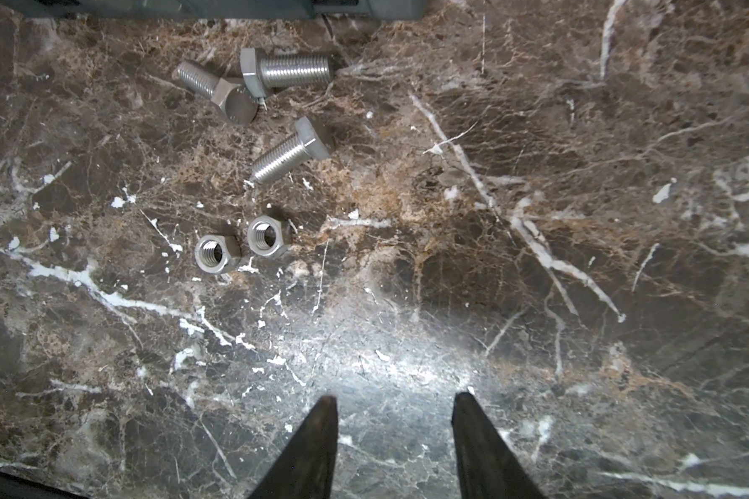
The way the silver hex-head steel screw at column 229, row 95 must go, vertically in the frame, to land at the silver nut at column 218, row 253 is down.
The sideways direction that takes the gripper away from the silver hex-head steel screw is right.
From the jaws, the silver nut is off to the left as seen in the photo.
